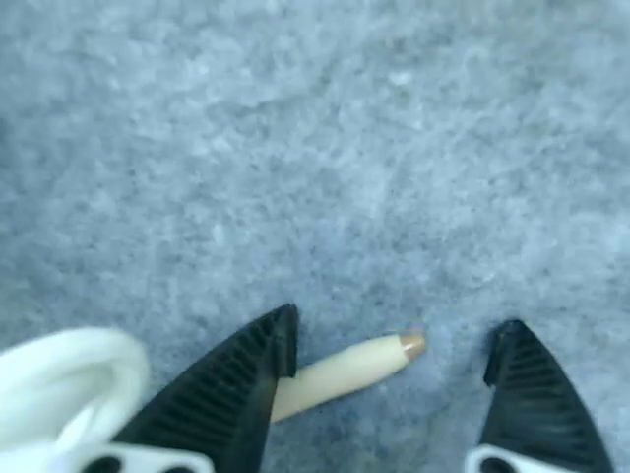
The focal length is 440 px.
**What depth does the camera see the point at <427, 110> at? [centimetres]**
Along the camera's viewing axis, the point at <427, 110> is 9.5 cm out.

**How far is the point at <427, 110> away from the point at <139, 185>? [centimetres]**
From the point at <427, 110> to the point at <139, 185> it is 6.7 cm.

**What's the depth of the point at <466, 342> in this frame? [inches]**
The depth of the point at <466, 342> is 4.6 in.

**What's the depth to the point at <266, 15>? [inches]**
The distance from the camera to the point at <266, 15> is 3.5 in.

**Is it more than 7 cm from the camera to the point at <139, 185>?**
Yes.

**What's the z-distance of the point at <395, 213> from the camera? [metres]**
The distance between the lens and the point at <395, 213> is 0.104 m.

